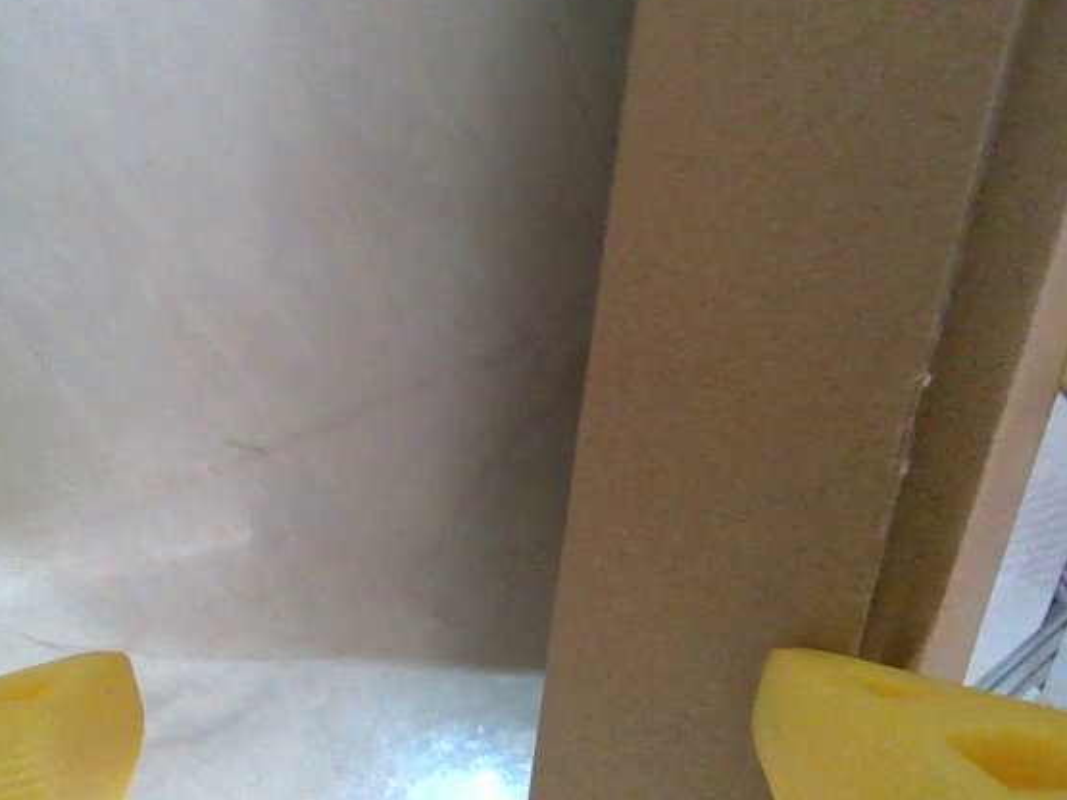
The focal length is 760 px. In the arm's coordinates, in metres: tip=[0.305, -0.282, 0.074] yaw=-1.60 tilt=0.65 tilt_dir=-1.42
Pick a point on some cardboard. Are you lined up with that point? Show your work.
Cardboard: at (814, 83)
Where the gripper would land if it went straight down: (265, 524)
Error right in the picture: about 0.039 m
Error up in the picture: about 0.069 m
Picture right, in the arm's axes = (cos(yaw), sin(yaw)) = (cos(-1.60), sin(-1.60)) = (-0.029, -1.000)
Picture up, in the arm's axes = (-sin(yaw), cos(yaw)) = (1.000, -0.029)
Move = error right * picture right + error up * picture up = 0.039 * (-0.029, -1.000) + 0.069 * (1.000, -0.029) = (0.068, -0.041) m
New position = tip + move = (0.305, -0.282) + (0.068, -0.041) = (0.373, -0.323) m
Distance to move = sqrt(0.068^2 + (-0.041)^2) = 0.079 m
Lined up (within 0.02 m)? 0.079 >= 0.02, so no
